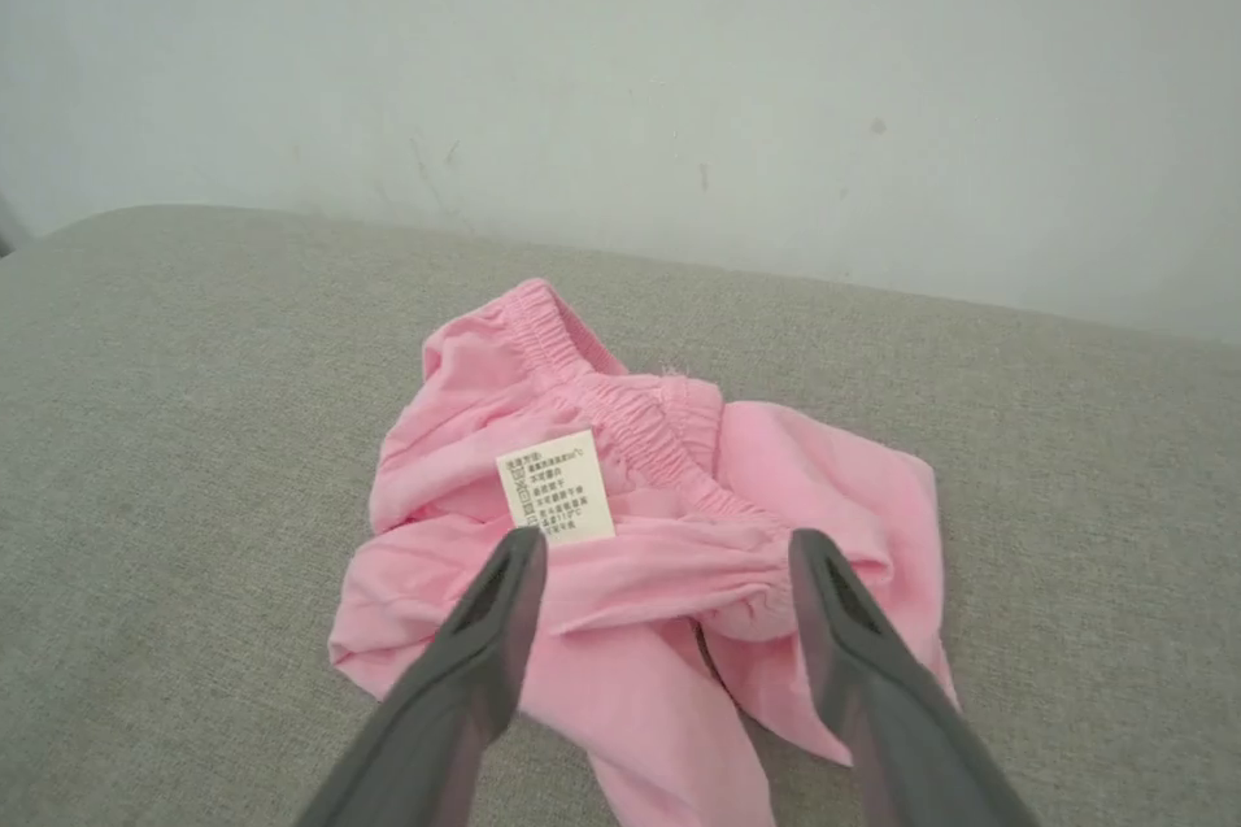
1. Judging from the image, how far is the small white label @ <549, 470> from the garment @ <728, 474> in centimetres?
Best guess: 7 cm.
2. Which is nearer to us in this shot, the garment or the small white label?
The small white label sits closer.
